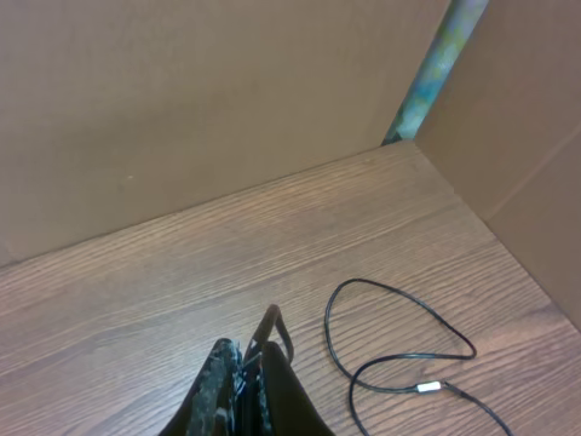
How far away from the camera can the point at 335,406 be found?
514 millimetres

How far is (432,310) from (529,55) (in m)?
0.378

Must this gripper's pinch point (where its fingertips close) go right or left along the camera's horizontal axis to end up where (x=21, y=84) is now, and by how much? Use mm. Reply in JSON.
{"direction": "left", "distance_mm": 260}

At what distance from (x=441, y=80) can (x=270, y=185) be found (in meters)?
0.344

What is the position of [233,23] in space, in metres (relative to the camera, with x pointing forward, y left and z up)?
(0.426, 0.064, 0.214)

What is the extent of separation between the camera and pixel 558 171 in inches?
22.45

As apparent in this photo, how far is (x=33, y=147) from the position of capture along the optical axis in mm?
426

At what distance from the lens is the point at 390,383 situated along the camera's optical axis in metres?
0.539

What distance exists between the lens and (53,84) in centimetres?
38.2

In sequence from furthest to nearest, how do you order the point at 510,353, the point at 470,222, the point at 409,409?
the point at 470,222
the point at 510,353
the point at 409,409

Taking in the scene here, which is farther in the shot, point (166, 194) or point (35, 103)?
point (166, 194)

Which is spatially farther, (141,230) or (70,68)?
(141,230)

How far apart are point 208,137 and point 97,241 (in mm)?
248

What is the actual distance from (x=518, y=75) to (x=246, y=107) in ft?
1.265

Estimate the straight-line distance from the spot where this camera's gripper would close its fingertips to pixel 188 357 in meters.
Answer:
0.471

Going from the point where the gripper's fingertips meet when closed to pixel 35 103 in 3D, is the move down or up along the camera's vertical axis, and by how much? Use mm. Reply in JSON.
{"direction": "up", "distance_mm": 155}

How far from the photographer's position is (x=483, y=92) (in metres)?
0.635

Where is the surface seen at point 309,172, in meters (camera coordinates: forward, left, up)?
(0.728, -0.032, 0.084)

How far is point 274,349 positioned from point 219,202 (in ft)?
1.942

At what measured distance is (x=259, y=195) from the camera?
0.684 metres

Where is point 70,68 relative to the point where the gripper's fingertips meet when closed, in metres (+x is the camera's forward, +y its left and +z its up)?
(0.283, 0.214, 0.186)

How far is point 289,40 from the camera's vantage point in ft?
1.572

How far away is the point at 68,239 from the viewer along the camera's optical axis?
57.4 cm

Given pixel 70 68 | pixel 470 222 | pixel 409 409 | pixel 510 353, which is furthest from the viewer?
pixel 470 222

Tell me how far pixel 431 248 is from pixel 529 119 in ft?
0.769

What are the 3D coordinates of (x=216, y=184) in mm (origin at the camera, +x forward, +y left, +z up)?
(639, 124, 55)

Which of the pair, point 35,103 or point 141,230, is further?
point 141,230
